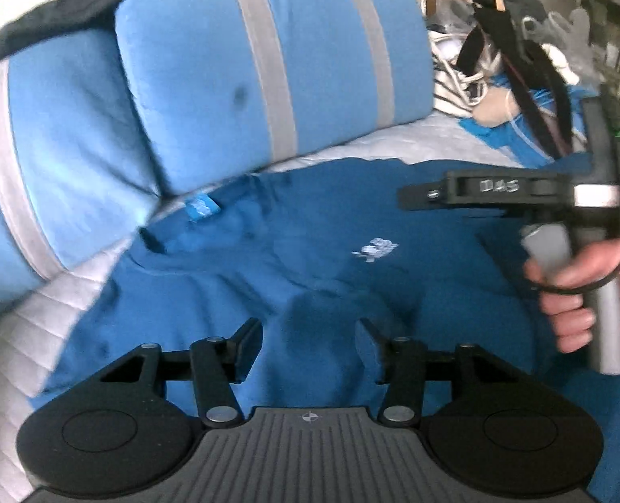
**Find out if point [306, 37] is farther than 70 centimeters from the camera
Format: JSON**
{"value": false}

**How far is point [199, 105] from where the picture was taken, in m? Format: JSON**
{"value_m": 0.334}

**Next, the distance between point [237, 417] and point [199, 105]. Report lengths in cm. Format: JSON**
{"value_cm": 37.8}

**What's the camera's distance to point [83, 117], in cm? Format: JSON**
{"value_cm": 24.9}

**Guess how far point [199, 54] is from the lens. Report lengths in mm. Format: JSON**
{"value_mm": 303}

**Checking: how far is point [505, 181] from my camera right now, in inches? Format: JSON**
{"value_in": 5.4}

